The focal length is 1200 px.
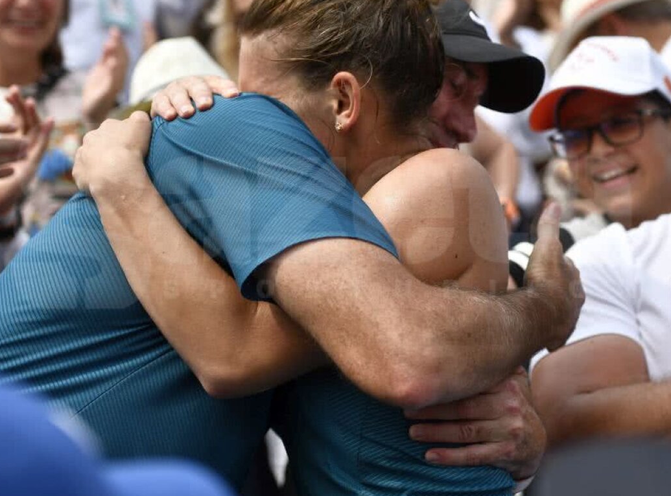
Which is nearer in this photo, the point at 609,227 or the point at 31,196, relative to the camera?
the point at 609,227

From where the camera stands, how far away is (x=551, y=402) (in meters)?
2.92

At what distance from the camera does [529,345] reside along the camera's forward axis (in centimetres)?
215

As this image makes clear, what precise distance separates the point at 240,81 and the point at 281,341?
0.62 meters

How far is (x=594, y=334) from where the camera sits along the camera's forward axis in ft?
9.91

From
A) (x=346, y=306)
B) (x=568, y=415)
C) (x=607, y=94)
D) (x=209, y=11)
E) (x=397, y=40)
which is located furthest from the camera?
(x=209, y=11)

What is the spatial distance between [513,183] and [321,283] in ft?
9.65

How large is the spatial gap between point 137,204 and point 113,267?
0.13 metres

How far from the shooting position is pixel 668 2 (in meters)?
5.09

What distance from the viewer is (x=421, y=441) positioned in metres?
2.17

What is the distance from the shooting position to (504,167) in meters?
4.79

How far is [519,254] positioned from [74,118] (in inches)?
84.1

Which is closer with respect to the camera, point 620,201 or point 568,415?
point 568,415

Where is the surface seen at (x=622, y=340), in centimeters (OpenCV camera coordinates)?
(71, 23, 300)

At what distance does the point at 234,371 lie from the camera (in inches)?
80.6

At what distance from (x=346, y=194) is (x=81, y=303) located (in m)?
0.52

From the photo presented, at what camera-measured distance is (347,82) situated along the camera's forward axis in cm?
227

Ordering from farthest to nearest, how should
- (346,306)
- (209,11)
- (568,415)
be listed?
(209,11), (568,415), (346,306)

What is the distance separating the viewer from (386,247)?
2.02 metres

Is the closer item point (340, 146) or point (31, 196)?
point (340, 146)

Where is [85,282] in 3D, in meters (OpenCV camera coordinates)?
(-0.45, 0.06, 2.15)

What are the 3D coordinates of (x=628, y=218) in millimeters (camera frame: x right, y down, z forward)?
(911, -93, 3754)

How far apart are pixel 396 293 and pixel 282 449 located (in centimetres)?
196
